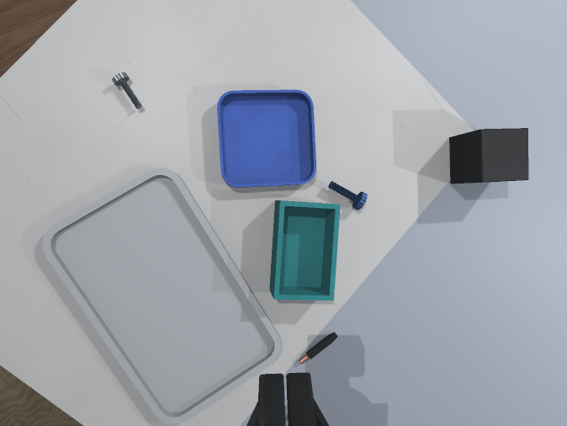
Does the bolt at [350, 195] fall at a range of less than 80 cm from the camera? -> Yes
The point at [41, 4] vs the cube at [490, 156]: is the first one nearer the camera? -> No
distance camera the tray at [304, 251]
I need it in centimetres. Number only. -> 37.1
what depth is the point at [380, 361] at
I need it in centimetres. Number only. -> 39.5
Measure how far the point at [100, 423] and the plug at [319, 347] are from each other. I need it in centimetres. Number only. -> 22.6
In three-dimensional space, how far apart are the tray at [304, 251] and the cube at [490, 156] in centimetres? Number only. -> 20.0
